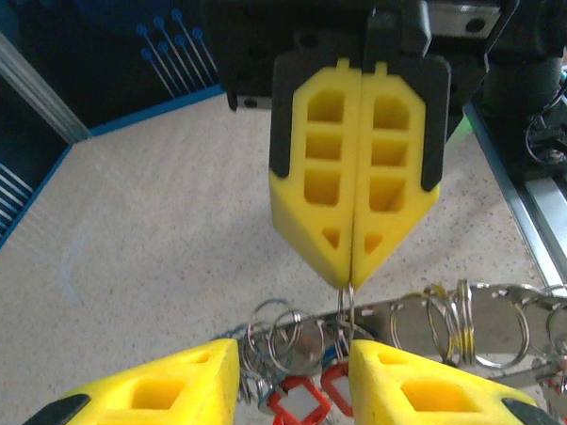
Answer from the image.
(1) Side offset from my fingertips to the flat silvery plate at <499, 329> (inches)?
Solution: Close to 2.6in to the right.
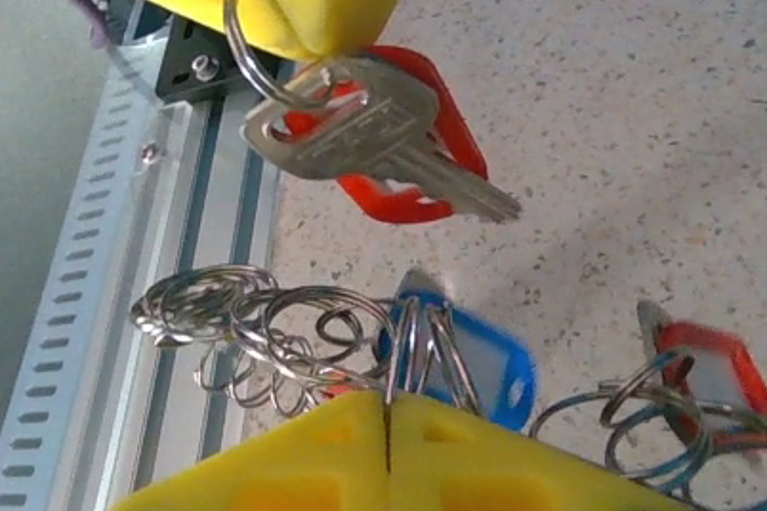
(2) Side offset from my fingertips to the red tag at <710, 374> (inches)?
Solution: Close to 3.6in to the right.
